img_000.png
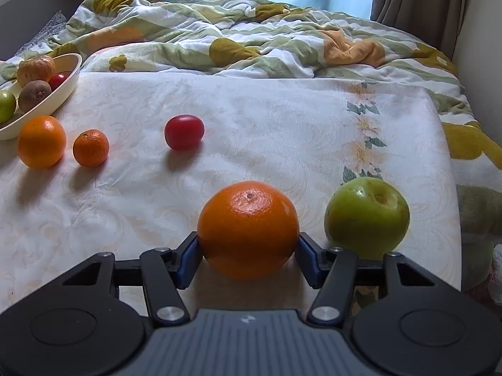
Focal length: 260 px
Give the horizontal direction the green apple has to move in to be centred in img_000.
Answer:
left
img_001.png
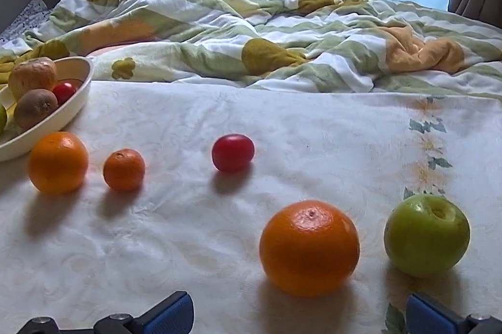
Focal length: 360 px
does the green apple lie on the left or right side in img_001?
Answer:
right
